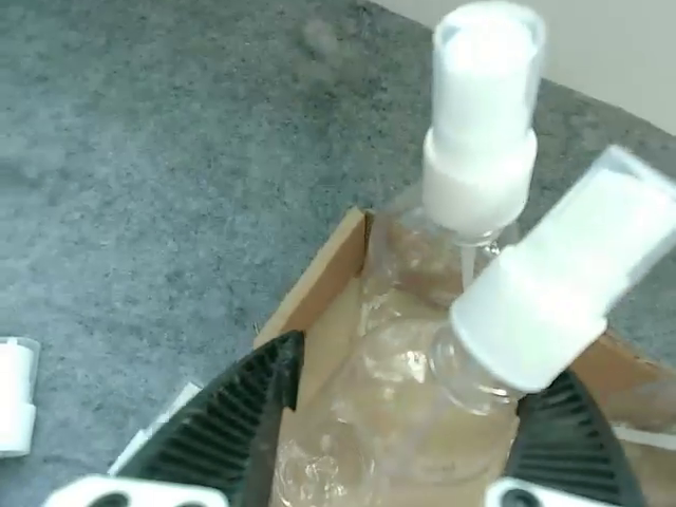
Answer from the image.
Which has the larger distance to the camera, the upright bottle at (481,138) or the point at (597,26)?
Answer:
The more distant is the point at (597,26).
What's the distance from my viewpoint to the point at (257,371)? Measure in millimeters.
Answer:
I'd say 103 millimeters.
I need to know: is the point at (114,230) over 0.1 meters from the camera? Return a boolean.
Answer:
True
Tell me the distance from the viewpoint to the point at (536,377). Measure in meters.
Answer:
It's roughly 0.095 meters from the lens.
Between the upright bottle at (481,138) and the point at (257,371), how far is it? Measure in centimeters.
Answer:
Best guess: 6.6 centimeters.
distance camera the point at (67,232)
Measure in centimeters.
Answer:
21.0 centimeters.
